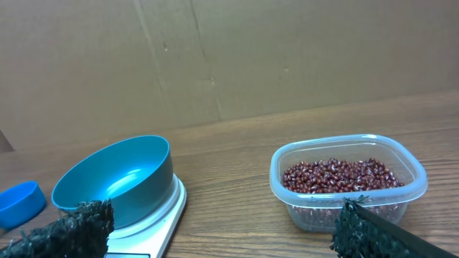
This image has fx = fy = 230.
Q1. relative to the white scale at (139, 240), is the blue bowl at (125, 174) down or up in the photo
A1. up

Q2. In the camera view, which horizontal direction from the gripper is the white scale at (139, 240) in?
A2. left

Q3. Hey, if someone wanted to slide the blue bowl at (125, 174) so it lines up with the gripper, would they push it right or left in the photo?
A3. right

